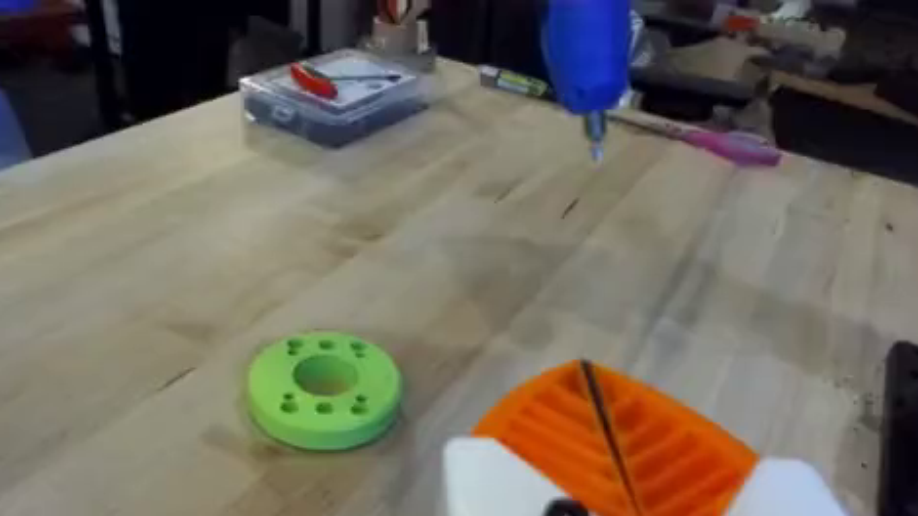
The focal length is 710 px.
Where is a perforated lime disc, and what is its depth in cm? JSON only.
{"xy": [323, 374], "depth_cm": 43.0}
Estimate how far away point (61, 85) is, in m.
3.076
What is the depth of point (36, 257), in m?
0.519
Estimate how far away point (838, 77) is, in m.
1.719
